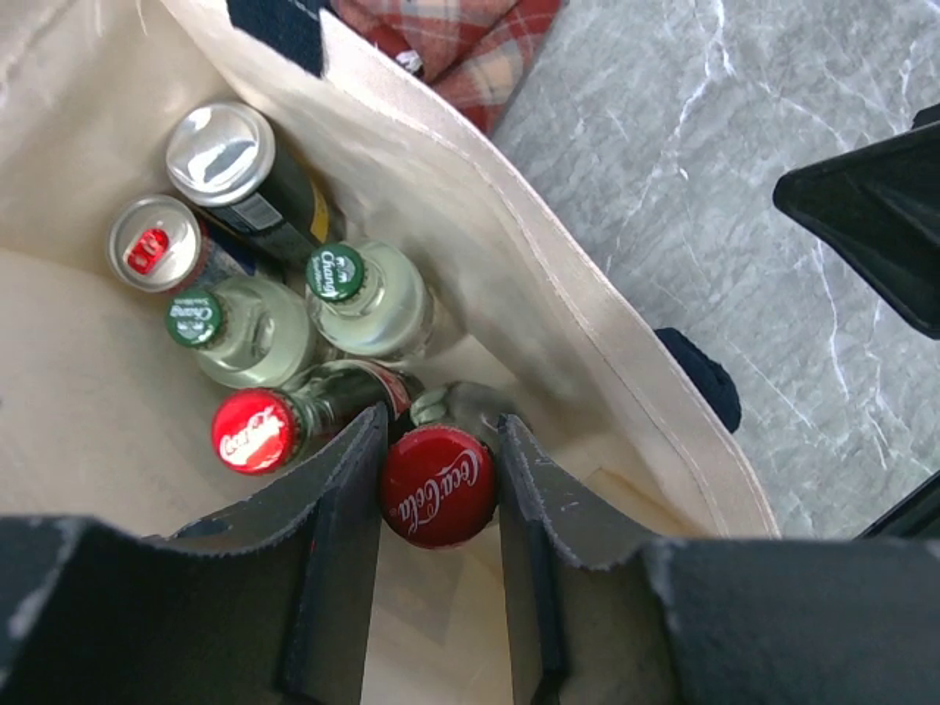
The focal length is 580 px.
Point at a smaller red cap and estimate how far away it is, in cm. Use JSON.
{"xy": [253, 425], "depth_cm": 17.6}
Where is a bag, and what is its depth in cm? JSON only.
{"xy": [106, 411], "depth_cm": 24.2}
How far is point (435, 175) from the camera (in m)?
0.225
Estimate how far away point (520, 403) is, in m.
0.415
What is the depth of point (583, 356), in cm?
20.6
